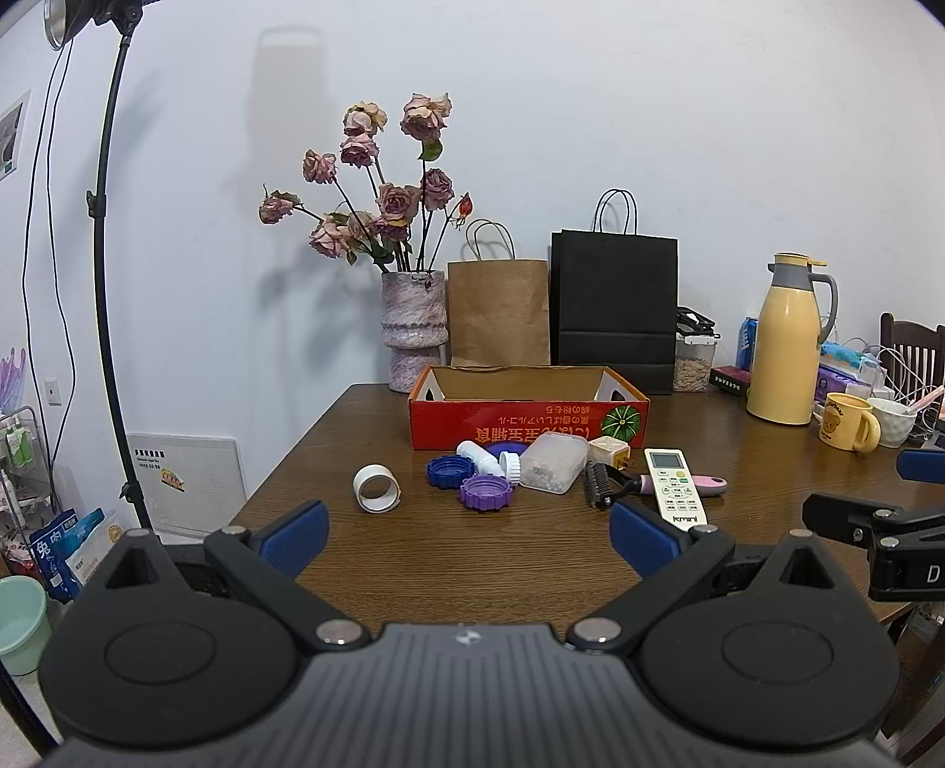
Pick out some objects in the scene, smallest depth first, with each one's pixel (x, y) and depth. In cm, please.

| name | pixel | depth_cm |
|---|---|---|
| white remote control | [680, 504] | 39.2 |
| purple plastic lid | [484, 492] | 44.1 |
| white tape roll | [387, 502] | 44.5 |
| black hair brush | [605, 484] | 44.8 |
| clear plastic container | [553, 462] | 47.8 |
| blue plastic lid | [445, 472] | 49.8 |
| red cardboard box | [448, 406] | 57.8 |
| yellow thermos jug | [790, 335] | 62.7 |
| marble flower vase | [414, 317] | 82.2 |
| black paper bag | [613, 303] | 82.9 |
| clear plastic container | [694, 354] | 86.1 |
| brown paper bag | [498, 310] | 88.0 |

